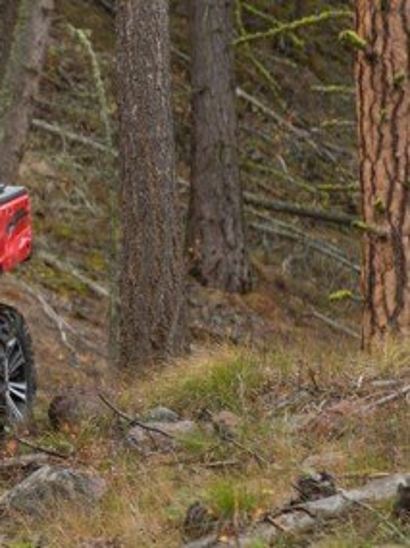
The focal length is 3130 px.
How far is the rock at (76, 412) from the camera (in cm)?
1589.9
